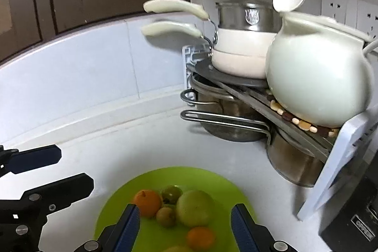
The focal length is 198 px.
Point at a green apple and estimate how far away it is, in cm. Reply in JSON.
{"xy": [195, 212], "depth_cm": 23.4}
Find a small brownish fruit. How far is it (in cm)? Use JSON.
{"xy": [166, 216], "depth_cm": 24.8}
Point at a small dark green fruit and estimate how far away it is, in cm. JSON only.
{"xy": [171, 192], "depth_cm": 27.8}
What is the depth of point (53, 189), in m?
0.10
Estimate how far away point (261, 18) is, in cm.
26.0
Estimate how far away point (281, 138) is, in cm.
29.1
